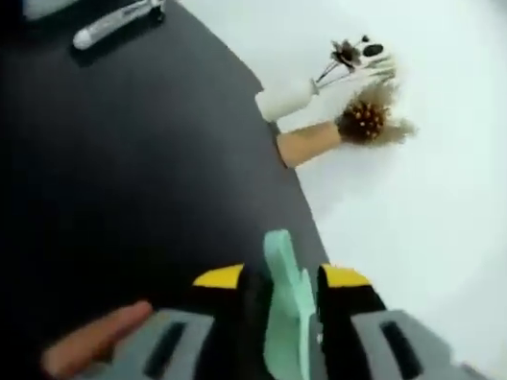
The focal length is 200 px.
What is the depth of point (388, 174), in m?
0.55
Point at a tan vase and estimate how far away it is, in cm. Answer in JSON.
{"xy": [302, 144], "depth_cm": 43.4}
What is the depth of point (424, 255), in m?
0.57
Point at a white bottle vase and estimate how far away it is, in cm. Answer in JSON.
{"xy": [277, 102], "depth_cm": 40.6}
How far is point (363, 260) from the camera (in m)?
0.61
